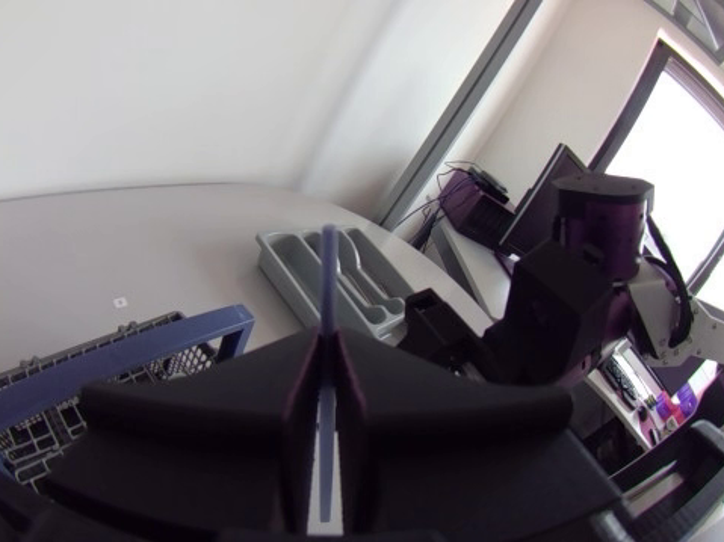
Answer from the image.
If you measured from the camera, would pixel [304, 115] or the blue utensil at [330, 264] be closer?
blue utensil at [330, 264]
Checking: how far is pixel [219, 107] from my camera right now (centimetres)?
58.9
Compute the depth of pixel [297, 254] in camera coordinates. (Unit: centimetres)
61.8
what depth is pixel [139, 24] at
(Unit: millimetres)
340
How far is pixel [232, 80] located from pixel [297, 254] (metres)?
0.369
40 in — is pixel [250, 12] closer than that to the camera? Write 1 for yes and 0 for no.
1
